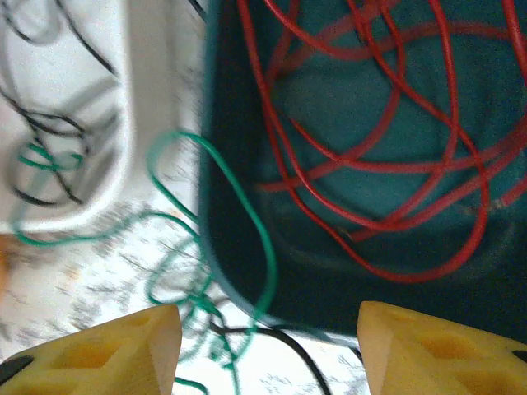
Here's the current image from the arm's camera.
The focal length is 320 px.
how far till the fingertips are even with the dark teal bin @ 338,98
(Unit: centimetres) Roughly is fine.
12 cm.
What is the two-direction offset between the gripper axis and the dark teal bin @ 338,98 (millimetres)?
41 mm to the right / 46 mm up.
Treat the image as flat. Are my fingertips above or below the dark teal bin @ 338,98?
Below.
